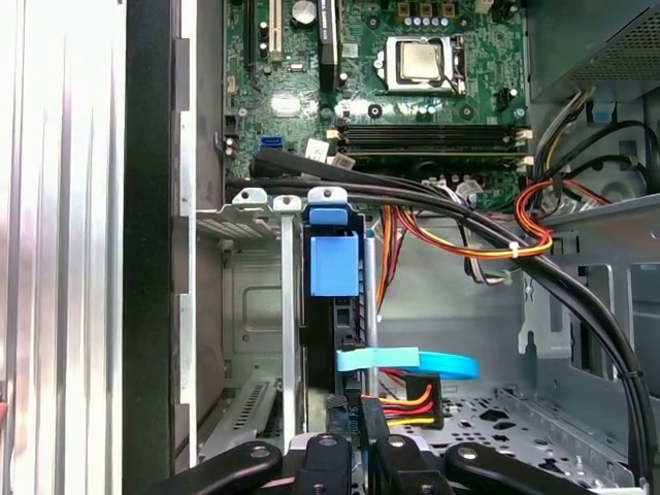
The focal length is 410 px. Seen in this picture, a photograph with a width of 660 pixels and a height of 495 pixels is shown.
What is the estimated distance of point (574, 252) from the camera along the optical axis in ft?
0.904

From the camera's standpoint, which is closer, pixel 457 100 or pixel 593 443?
pixel 593 443

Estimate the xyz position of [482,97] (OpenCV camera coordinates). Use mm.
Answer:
(124, -127, 331)

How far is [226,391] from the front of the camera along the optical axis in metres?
0.315

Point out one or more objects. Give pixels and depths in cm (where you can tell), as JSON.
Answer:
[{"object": "disk", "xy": [332, 263], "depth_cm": 17.9}, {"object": "blue flat cable", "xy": [407, 361]}]

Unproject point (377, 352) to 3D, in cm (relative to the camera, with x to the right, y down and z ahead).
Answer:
(2.0, 4.1, 17.0)

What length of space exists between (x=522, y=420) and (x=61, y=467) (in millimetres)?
354

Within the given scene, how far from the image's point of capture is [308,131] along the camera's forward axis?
0.324 metres

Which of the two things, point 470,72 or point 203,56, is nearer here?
point 203,56

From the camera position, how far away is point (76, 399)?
0.325m

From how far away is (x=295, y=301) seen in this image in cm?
18.4

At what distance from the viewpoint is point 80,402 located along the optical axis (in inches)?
12.78

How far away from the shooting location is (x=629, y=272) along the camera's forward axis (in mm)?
226

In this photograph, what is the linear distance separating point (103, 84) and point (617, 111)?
1.422 feet

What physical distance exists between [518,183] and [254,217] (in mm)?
228

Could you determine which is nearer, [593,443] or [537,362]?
[593,443]

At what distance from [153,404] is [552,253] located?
0.282 m

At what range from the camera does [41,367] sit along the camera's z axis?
1.065 feet
